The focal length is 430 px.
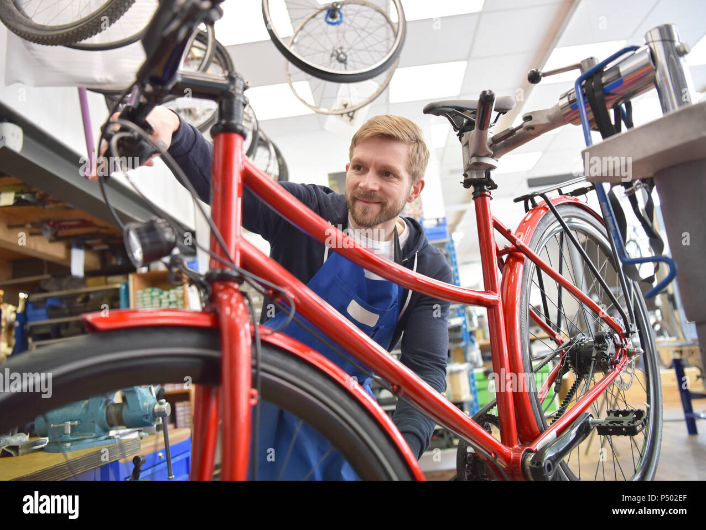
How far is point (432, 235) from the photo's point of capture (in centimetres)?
377

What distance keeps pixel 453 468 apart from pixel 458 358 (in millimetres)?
899

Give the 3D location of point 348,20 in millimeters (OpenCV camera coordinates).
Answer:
(-28, -1677, 2934)

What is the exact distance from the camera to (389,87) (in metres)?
4.10

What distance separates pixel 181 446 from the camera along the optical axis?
1.69 metres

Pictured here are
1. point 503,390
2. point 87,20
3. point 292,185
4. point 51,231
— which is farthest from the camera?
point 51,231

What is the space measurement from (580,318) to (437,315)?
0.56m

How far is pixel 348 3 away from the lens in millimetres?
2735

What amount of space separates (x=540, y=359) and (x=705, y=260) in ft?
2.06

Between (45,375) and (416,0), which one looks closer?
(45,375)

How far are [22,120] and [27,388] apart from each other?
1.93 metres

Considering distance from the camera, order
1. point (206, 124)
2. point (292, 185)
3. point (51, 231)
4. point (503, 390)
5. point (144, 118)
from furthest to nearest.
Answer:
1. point (51, 231)
2. point (206, 124)
3. point (292, 185)
4. point (503, 390)
5. point (144, 118)

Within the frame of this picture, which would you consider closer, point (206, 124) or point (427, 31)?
point (206, 124)

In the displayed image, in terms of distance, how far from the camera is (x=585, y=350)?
1.12 m

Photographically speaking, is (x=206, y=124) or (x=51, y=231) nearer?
(x=206, y=124)

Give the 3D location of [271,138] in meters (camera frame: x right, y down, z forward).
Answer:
(-0.92, -1.43, 4.84)

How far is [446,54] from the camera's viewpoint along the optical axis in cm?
369

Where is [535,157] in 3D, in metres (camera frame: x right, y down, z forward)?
(2.58, -1.51, 6.01)

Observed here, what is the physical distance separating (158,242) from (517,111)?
5109 mm

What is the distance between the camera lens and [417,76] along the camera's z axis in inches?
156

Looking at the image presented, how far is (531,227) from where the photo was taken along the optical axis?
3.55 feet

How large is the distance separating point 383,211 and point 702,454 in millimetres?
2600

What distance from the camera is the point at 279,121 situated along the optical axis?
4.53 m
